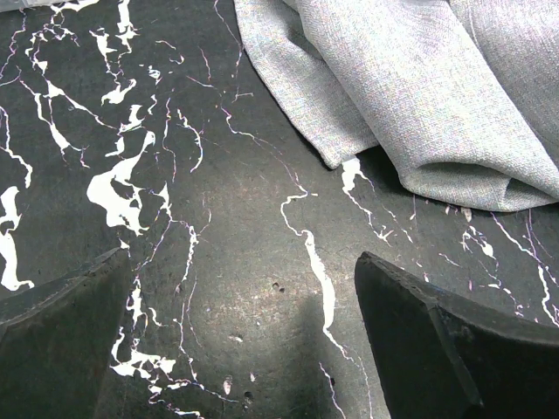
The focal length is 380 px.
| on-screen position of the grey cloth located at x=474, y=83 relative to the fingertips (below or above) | above |
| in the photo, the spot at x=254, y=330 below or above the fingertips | below |
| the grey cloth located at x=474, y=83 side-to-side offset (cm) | right: 12 |
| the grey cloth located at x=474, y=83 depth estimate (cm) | 19 |
